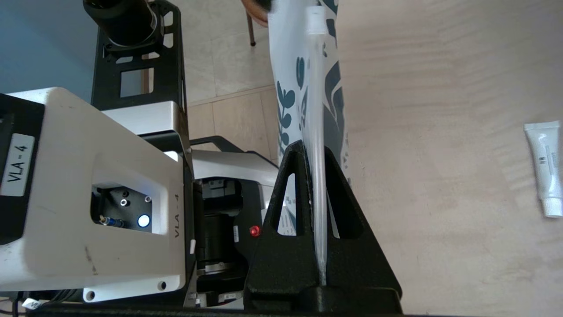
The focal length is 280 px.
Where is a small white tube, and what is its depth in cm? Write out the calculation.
Location: (542, 132)
Opposite edges: (541, 122), (545, 216)
Apparent size = √((545 - 541)² + (216 - 122)²) = 94 px
Actual size ≈ 7.2 cm
Depth = focal length · actual size / apparent size = 280 · 7.2 / 94 = 21.4 cm
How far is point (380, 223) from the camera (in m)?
0.205
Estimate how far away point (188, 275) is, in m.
0.403
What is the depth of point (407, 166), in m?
0.217
